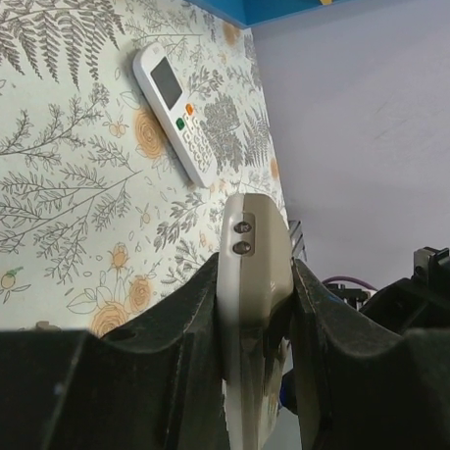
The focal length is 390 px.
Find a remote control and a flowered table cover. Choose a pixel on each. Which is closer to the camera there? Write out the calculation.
Remote control: pixel (169, 101), depth ≈ 34.2 cm
Flowered table cover: pixel (86, 225), depth ≈ 26.5 cm
Compare the depths: 26.5 < 34.2
Answer: flowered table cover
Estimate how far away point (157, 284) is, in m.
0.334
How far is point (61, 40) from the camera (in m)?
0.259
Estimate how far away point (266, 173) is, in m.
0.645
